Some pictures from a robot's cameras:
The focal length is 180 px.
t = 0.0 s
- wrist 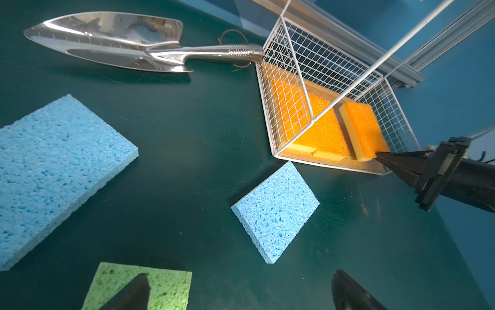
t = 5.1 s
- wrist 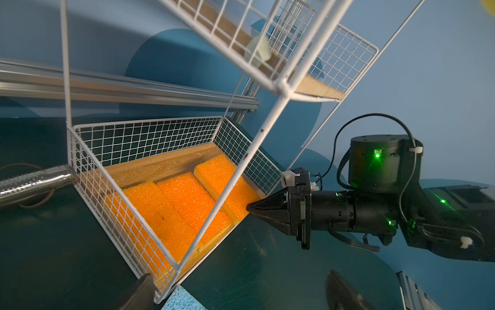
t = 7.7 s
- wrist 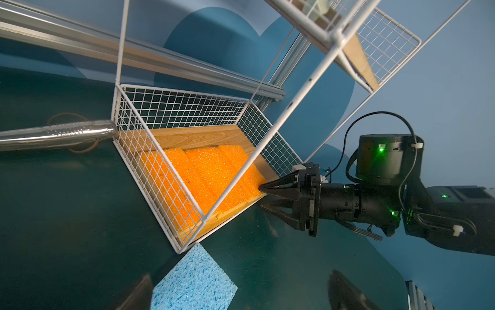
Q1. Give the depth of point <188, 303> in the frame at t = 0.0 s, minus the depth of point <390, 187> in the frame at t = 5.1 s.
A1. -60 millimeters

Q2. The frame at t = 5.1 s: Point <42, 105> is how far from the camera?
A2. around 270 millimeters

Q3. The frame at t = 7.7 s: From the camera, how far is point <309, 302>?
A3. around 271 millimeters

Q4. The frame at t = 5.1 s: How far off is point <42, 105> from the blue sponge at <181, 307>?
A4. around 338 millimeters

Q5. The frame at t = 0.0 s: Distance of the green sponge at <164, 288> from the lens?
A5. around 131 millimeters

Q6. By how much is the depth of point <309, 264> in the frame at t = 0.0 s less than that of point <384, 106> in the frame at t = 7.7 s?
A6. 299 millimeters

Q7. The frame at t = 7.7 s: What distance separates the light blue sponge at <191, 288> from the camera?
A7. around 180 millimeters

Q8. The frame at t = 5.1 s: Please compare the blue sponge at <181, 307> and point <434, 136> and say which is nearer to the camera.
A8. the blue sponge at <181, 307>

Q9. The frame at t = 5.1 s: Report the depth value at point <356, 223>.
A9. around 225 millimeters

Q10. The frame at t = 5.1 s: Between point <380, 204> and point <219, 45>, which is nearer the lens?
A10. point <219, 45>

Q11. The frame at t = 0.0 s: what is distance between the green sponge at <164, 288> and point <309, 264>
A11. around 177 millimeters

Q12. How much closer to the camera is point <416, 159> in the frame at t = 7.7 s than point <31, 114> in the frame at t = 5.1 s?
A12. 57 millimeters

